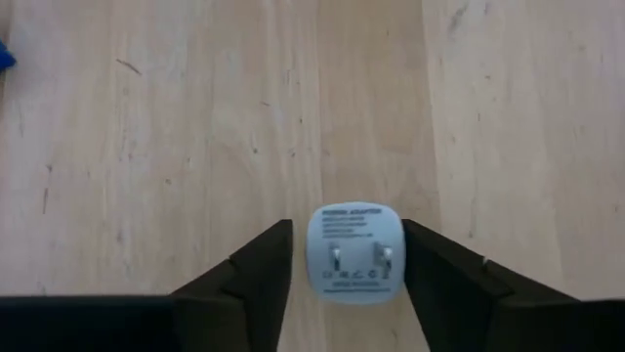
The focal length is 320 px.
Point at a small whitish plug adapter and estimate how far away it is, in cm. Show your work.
Pixel: (354, 247)
Edge pixels: (355, 201), (355, 303)
Span in pixels = 303 - 201 = 102 px
True span ≈ 3.2 cm
Depth = focal length * true span / span in pixels = 320 * 3.2 / 102 = 10.0 cm
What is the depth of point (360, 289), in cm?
9.9
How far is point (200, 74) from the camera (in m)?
0.138
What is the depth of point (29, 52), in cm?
14.2
